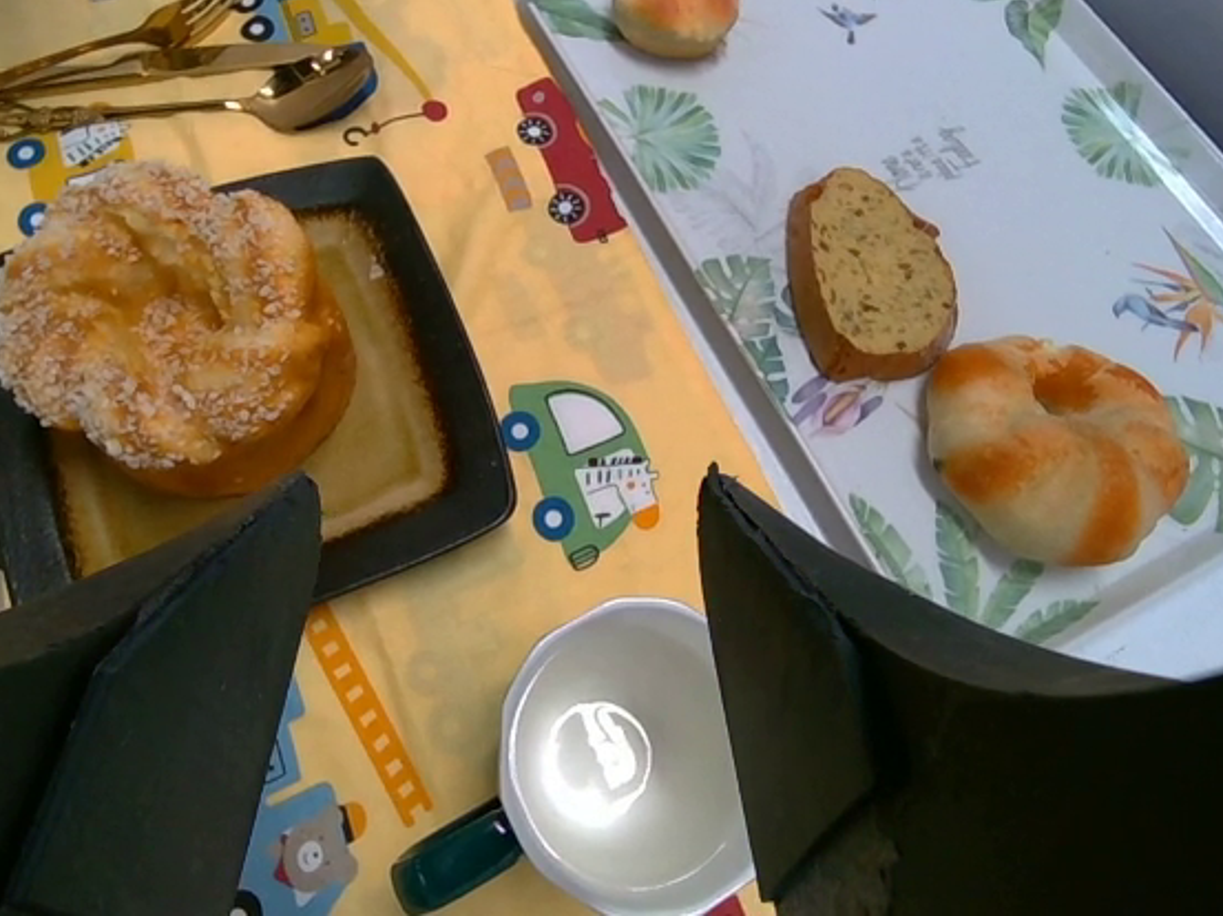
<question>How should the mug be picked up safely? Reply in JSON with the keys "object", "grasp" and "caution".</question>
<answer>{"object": "mug", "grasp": "grip it by the handle or the rim", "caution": "keep it upright and don't squeeze too hard, as it may chip or break"}</answer>
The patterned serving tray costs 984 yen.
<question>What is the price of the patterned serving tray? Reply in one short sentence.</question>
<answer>The patterned serving tray costs 984 yen.</answer>
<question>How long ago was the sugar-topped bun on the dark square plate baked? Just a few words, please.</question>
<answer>Can't tell from the photo.</answer>
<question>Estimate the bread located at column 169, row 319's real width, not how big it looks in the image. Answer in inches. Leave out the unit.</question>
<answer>5.1</answer>
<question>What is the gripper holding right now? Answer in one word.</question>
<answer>Nothing</answer>
